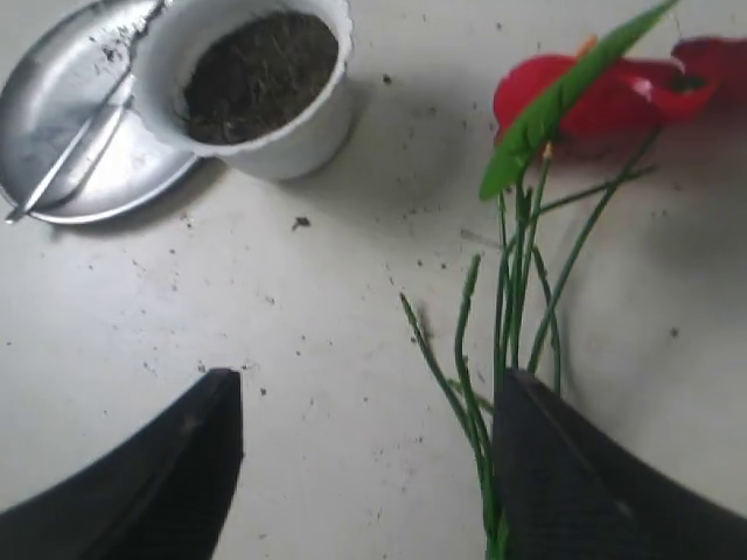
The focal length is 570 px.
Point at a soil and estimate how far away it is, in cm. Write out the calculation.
Pixel: (255, 81)
Opposite edges: (187, 119), (333, 36)
Size in pixels = sqrt((333 - 187)**2 + (119 - 36)**2) = 168 px
Actual size ~ 9.7 cm
Depth = focal length * actual size / size in pixels = 570 * 9.7 / 168 = 32.9 cm
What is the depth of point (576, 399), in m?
0.290
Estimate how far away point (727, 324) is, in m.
0.284
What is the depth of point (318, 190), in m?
0.370
